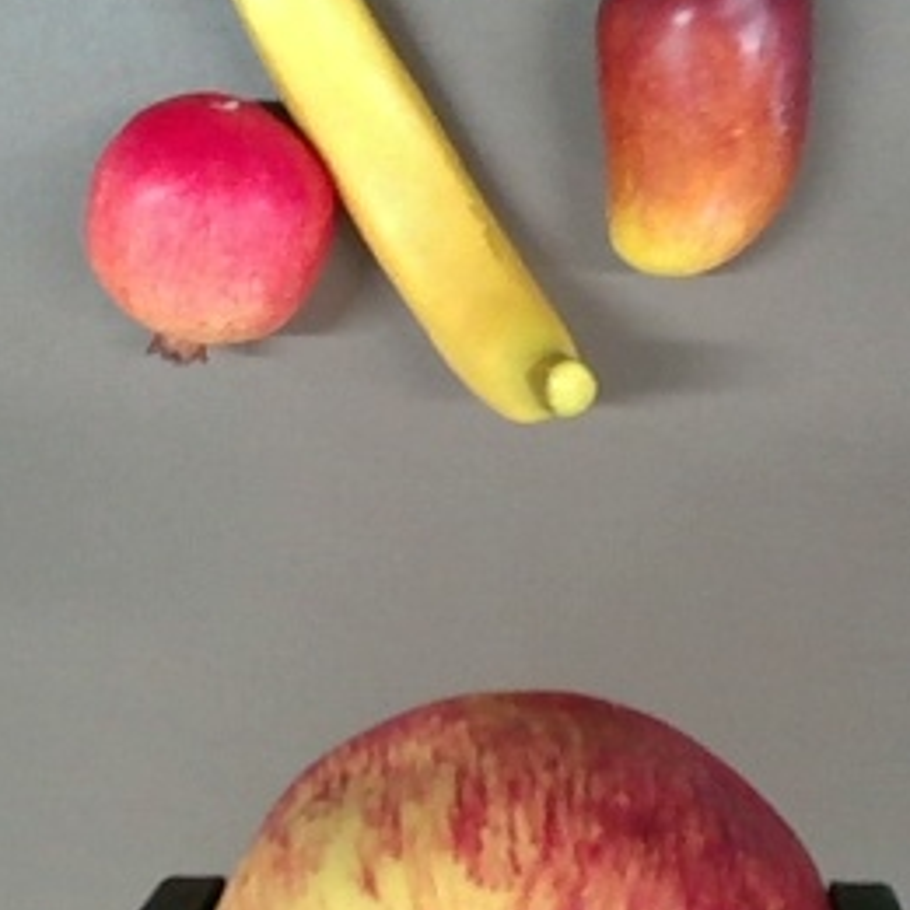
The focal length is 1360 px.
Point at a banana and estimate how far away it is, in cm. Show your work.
Location: (414, 204)
Edges: (339, 193), (444, 129)
Apparent span = sqrt((444 - 339)^2 + (193 - 129)^2) = 123 px
Physical span: about 3.9 cm
Depth = focal length * physical span / apparent span = 1360 * 3.9 / 123 = 43.1 cm
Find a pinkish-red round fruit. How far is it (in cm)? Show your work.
Location: (215, 197)
Edges: (134, 120), (285, 321)
Apparent span = sqrt((285 - 134)^2 + (321 - 120)^2) = 251 px
Physical span: about 7.5 cm
Depth = focal length * physical span / apparent span = 1360 * 7.5 / 251 = 40.6 cm
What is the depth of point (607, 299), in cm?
47.7
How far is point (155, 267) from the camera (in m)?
0.410
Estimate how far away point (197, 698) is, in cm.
52.5
